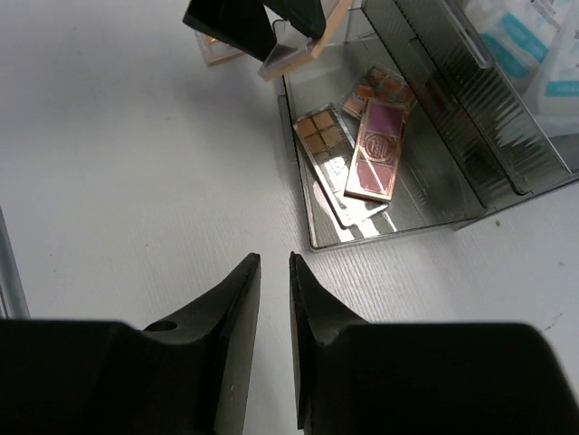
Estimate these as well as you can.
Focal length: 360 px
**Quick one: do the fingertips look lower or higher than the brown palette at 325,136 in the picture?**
lower

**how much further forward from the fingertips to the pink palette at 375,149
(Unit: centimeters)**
20.3 cm

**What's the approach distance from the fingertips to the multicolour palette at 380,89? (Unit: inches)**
10.8 in

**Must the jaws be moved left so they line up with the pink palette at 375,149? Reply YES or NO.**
NO

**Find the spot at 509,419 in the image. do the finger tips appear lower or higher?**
higher

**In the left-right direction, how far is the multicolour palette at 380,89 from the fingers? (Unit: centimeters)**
right 10.3 cm

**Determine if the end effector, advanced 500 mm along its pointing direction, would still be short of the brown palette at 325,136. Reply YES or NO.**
NO

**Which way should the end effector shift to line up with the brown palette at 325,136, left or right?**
right

